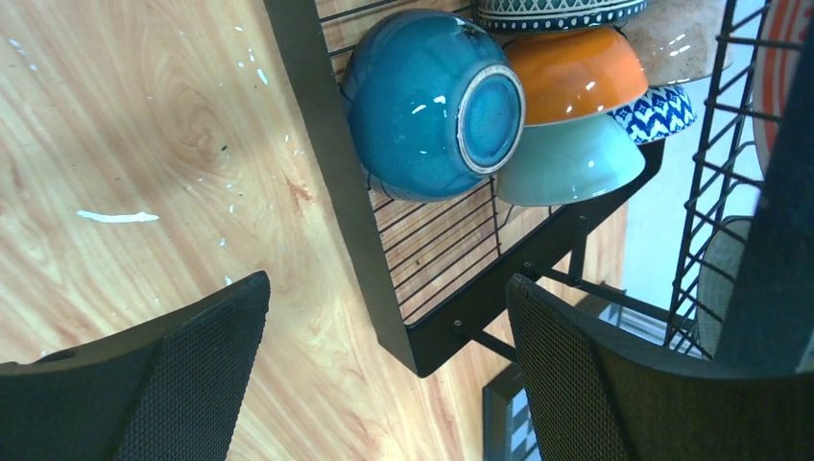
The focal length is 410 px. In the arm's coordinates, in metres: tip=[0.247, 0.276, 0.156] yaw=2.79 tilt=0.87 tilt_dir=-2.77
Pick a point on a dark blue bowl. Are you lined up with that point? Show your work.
Dark blue bowl: at (431, 84)
Where the gripper would land if lowered vertically: (239, 202)
Offset right in the image ≈ 0.075 m
Offset up in the image ≈ 0.068 m
Image right, in the arm's axes = (cos(yaw), sin(yaw)) = (cos(2.79), sin(2.79)) = (-0.939, 0.344)
Image up, in the arm's axes = (-sin(yaw), cos(yaw)) = (-0.344, -0.939)
Move = offset right × image right + offset up × image up = 0.075 × (-0.939, 0.344) + 0.068 × (-0.344, -0.939) = (-0.094, -0.038) m
Goal = tip + move = (0.247, 0.276) + (-0.094, -0.038) = (0.153, 0.238) m
Length of the move = √((-0.094)² + (-0.038)²) = 0.101 m
Lined up (within 0.02 m)? 0.101 ≥ 0.02, so no
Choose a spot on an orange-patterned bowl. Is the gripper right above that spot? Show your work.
Orange-patterned bowl: at (578, 67)
Where the gripper would land if lowered vertically: (239, 202)
Offset right in the image ≈ 0.194 m
Offset up in the image ≈ 0.079 m
Image right, in the arm's axes = (cos(yaw), sin(yaw)) = (cos(2.79), sin(2.79)) = (-0.939, 0.344)
Image up, in the arm's axes = (-sin(yaw), cos(yaw)) = (-0.344, -0.939)
Move = offset right × image right + offset up × image up = 0.194 × (-0.939, 0.344) + 0.079 × (-0.344, -0.939) = (-0.209, -0.007) m
Goal = tip + move = (0.247, 0.276) + (-0.209, -0.007) = (0.038, 0.269) m
Length of the move = √((-0.209)² + (-0.007)²) = 0.209 m
Lined up (within 0.02 m)? 0.209 ≥ 0.02, so no
